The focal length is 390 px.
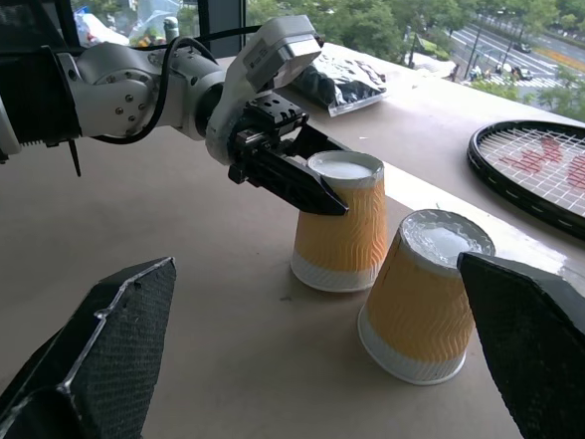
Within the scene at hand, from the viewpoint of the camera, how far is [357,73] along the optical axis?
562 millimetres

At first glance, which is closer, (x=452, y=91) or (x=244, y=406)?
(x=244, y=406)

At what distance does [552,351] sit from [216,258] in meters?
0.26

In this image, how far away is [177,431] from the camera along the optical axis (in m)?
0.20

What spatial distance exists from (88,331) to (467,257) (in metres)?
0.09

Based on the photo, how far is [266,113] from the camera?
10.31 inches

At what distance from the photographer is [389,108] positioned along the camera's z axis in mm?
582

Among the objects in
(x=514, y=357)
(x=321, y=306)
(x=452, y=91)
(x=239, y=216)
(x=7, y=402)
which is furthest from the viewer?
(x=452, y=91)

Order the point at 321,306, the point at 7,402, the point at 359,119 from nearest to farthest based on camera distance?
the point at 7,402
the point at 321,306
the point at 359,119

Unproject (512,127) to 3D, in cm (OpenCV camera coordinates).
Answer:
(28.3, -11.8, 51.2)

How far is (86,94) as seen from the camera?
10.12 inches

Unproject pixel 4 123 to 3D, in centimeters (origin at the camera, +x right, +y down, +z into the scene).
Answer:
(-17.8, -5.9, 23.6)

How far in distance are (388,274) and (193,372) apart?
0.413 feet

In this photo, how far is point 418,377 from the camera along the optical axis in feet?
0.75

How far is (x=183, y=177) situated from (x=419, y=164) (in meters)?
0.26

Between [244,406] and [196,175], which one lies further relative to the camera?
[196,175]

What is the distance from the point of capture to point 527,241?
13.37 inches

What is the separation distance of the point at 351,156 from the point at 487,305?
7.36 inches

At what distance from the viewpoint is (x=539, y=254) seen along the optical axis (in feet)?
1.07

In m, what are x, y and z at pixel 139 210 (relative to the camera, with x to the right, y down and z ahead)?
(-0.136, -0.008, 0.346)

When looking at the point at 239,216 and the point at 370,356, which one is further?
the point at 239,216

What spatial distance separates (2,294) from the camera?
0.857ft

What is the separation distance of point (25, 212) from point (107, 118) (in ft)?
0.45
